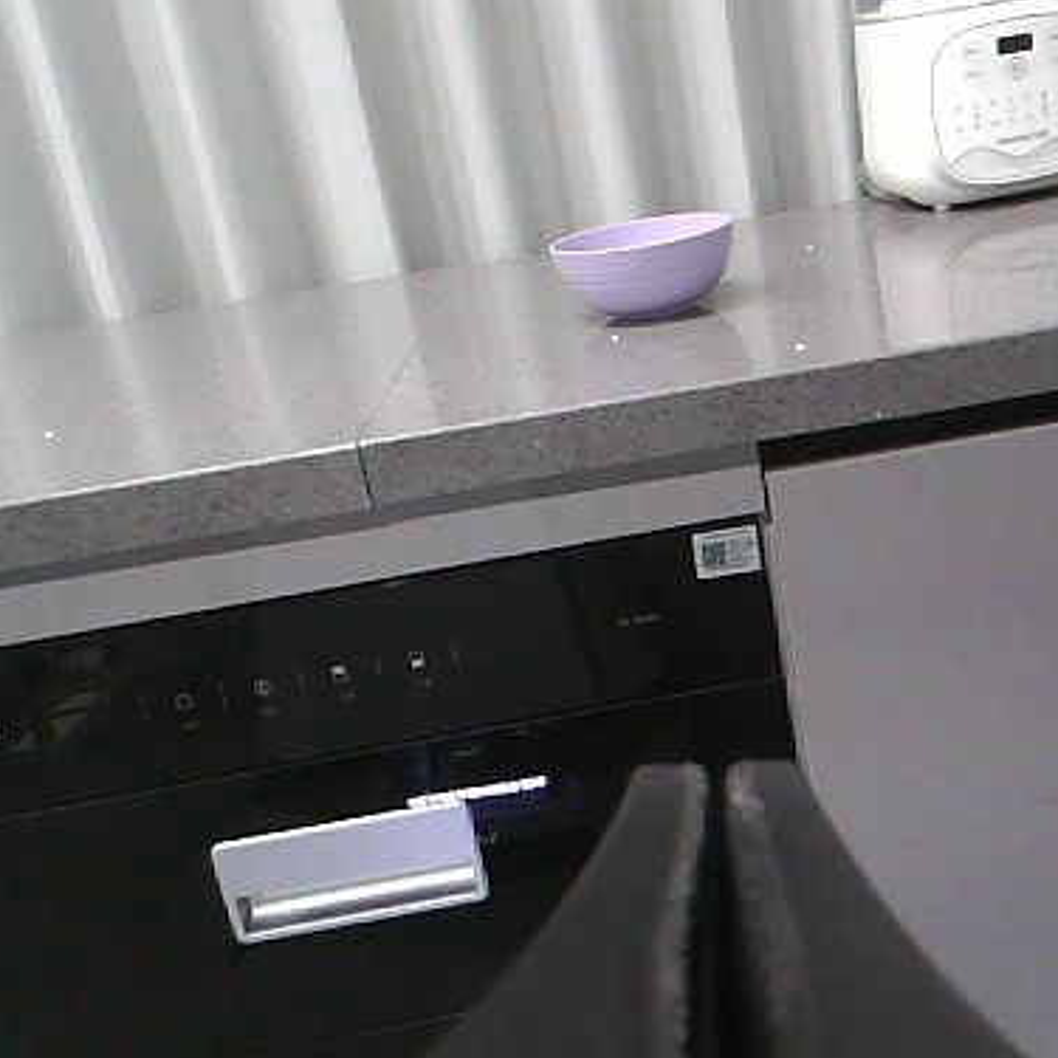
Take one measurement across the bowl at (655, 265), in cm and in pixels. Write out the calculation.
Real size ≈ 11.3 cm
Endpoints: (566, 279), (725, 256)
Size in the image = √((725 - 566)² + (279 - 256)²) = 161 px
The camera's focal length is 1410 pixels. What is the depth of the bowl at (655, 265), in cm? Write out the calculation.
Distance = focal length × real size / size in the image = 1410 × 11.3 / 161 = 99.0 cm
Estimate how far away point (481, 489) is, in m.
0.836
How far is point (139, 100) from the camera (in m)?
1.397
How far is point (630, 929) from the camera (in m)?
0.089
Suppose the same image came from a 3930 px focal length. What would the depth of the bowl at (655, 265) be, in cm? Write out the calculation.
Distance = focal length × real size / size in the image = 3930 × 11.3 / 161 = 275.8 cm
